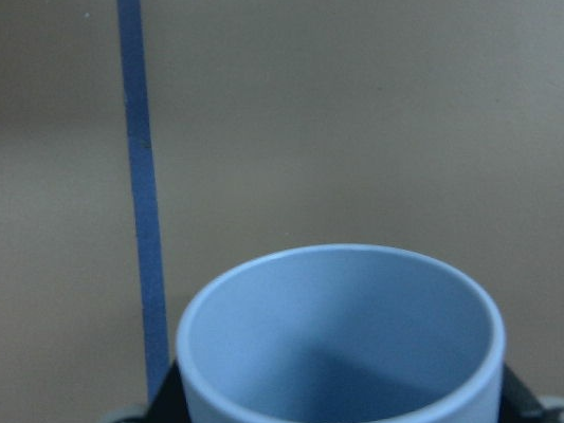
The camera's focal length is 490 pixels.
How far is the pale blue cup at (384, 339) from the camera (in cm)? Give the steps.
Actual span: about 9.6 cm
Edges: (177, 339), (504, 339)
Span in pixels = 504 - 177 = 327 px
Depth = focal length * actual span / span in pixels = 490 * 9.6 / 327 = 14.4 cm
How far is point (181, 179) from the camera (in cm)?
21.7
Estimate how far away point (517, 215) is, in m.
0.224
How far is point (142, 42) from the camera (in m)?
0.218
